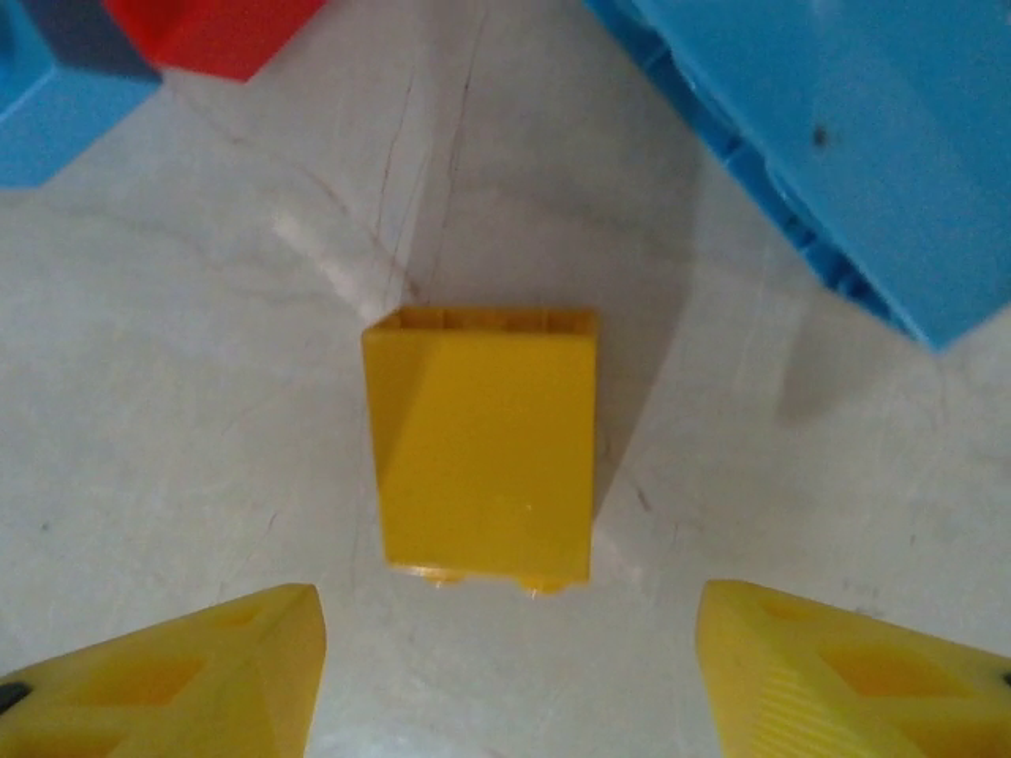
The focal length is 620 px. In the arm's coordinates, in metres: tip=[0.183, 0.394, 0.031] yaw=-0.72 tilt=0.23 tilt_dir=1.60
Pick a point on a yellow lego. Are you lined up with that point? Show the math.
Yellow lego: at (482, 442)
Going straight down, the gripper lands at: (510, 602)
Error right in the picture ≈ -0.004 m
Error up in the picture ≈ 0.027 m
Picture right, in the arm's axes = (cos(yaw), sin(yaw)) = (cos(-0.72), sin(-0.72)) = (0.752, -0.659)
Picture up, in the arm's axes = (-sin(yaw), cos(yaw)) = (0.659, 0.752)
Move = error right · picture right + error up · picture up = -0.004 · (0.752, -0.659) + 0.027 · (0.659, 0.752) = (0.015, 0.023) m
Goal = tip + move = (0.183, 0.394) + (0.015, 0.023) = (0.198, 0.417) m
Distance to move = √(0.015² + 0.023²) = 0.027 m
Lined up (within 0.02 m)? 0.027 ≥ 0.02, so no
